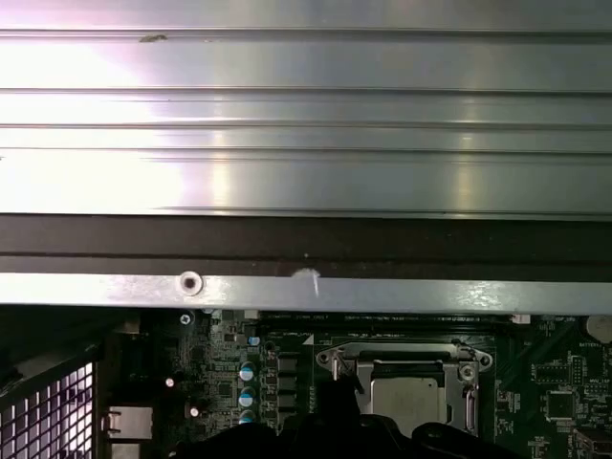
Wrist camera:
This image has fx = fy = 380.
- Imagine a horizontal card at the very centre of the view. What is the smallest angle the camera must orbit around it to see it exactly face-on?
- about 2°
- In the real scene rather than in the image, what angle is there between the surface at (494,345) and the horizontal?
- about 2°
